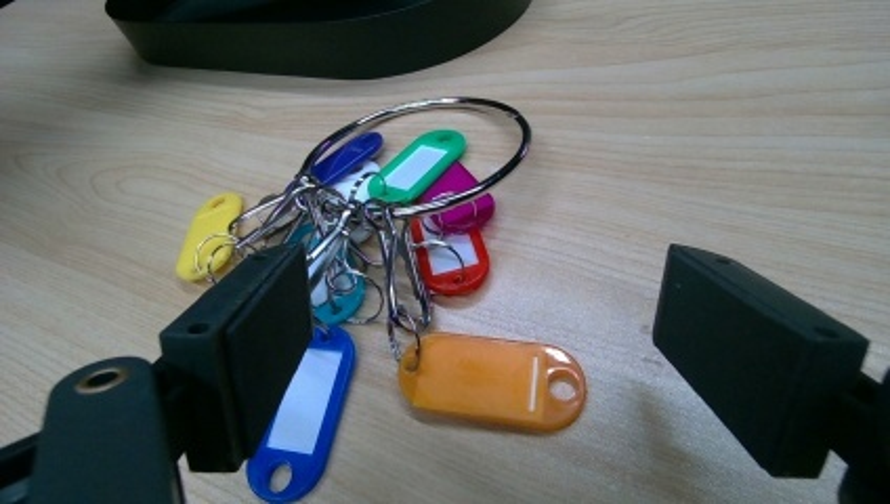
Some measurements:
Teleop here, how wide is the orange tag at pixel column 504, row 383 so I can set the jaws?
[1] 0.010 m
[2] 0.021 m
[2] 0.021 m
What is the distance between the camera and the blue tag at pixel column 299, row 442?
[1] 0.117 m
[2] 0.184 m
[1] 0.117 m
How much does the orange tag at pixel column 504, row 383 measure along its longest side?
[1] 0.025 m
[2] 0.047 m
[2] 0.047 m
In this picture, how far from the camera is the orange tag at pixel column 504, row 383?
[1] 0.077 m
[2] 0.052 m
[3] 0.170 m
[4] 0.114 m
[4] 0.114 m
